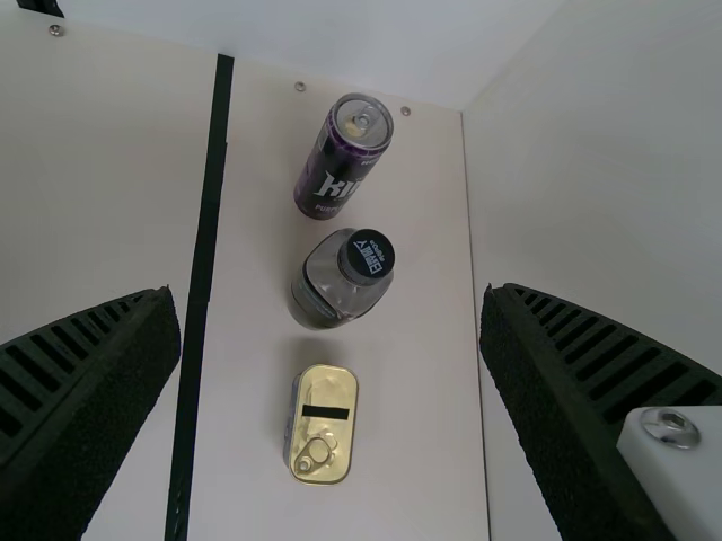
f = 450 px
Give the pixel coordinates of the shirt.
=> No shirt in view, so I can't say.
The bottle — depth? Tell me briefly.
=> Approximately 13.3 inches.
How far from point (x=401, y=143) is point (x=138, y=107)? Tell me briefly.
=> Approximately 11.9 inches.
